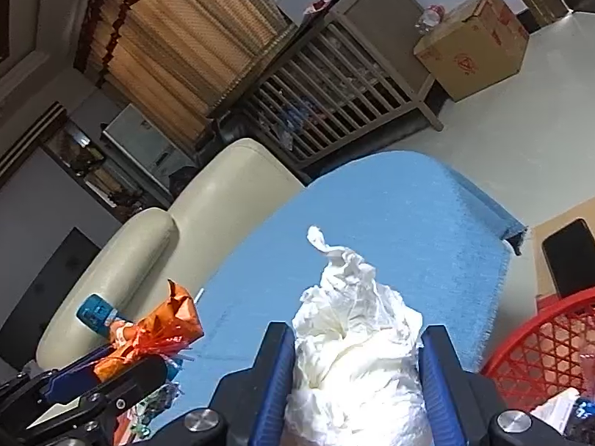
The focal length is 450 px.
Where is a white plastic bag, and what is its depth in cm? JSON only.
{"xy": [358, 425], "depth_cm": 10.1}
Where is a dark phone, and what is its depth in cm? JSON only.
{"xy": [574, 260], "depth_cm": 55.0}
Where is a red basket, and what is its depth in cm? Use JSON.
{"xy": [533, 365], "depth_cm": 39.8}
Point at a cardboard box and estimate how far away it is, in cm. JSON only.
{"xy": [476, 48], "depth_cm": 210.9}
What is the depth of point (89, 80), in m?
4.45
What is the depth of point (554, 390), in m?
0.40
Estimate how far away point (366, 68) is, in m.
2.24
